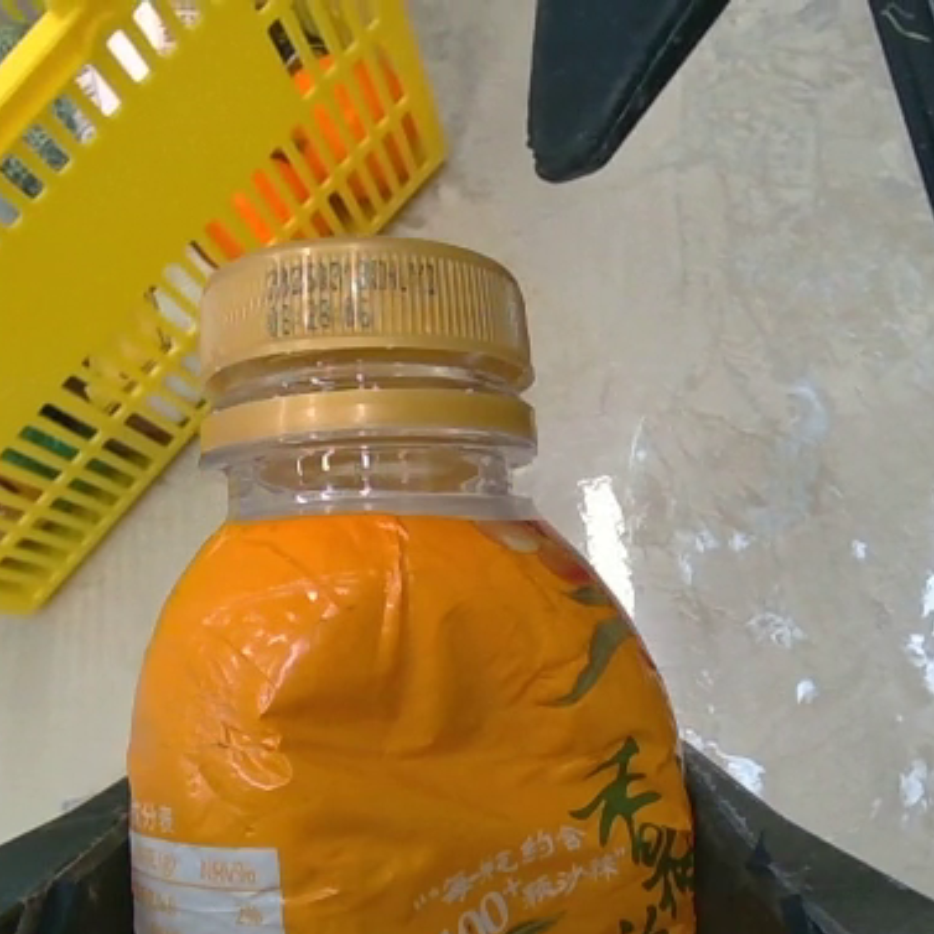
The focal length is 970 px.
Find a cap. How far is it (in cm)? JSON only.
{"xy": [382, 298], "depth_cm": 10.0}
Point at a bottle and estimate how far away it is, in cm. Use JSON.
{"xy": [414, 823], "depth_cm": 9.2}
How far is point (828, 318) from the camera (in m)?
0.477
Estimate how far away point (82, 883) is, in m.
0.092
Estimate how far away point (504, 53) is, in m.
0.586
